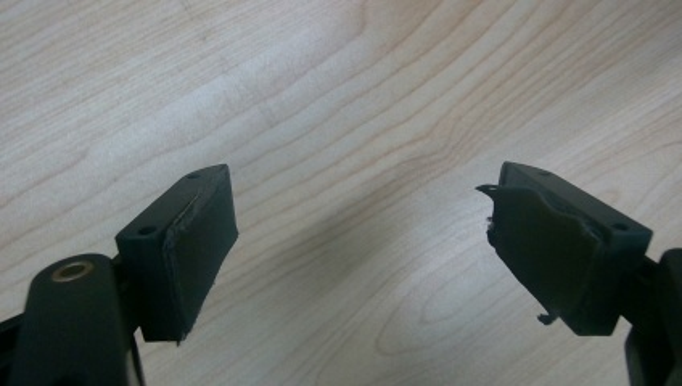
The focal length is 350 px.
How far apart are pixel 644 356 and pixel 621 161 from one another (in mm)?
125

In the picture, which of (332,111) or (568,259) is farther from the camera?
(332,111)

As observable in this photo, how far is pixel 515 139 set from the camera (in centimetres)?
15.4

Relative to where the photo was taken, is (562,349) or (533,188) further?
(562,349)

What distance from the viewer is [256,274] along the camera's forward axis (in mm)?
141

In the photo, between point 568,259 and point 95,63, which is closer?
point 568,259

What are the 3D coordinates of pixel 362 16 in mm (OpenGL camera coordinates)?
(10, 79, -155)

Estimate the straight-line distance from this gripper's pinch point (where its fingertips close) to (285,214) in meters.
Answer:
0.048

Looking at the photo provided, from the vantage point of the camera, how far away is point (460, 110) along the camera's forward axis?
0.505ft

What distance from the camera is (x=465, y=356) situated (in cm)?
14.4

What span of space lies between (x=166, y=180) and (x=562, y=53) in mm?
185

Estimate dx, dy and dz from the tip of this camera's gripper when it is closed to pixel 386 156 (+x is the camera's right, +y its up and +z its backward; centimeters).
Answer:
(1.5, 1.1, -4.2)

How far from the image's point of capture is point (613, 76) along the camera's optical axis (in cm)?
16.1

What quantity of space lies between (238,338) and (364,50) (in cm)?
13.2

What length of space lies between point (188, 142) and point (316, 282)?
7.8cm

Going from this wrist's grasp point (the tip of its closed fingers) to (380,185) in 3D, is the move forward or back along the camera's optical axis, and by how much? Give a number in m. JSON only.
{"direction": "forward", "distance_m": 0.040}

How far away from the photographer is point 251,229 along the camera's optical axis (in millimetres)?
143

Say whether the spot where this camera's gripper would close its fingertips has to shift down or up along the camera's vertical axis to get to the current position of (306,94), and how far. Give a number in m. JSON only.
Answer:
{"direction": "up", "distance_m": 0.038}

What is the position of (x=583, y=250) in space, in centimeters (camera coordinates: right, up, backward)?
(5.1, -1.2, -7.3)

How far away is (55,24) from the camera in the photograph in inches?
5.69

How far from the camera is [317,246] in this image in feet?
0.472

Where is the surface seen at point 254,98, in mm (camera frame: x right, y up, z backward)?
(-37, 40, -148)

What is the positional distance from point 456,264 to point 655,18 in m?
0.153

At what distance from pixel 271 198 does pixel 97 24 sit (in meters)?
0.104

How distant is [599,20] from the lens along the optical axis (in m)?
0.163
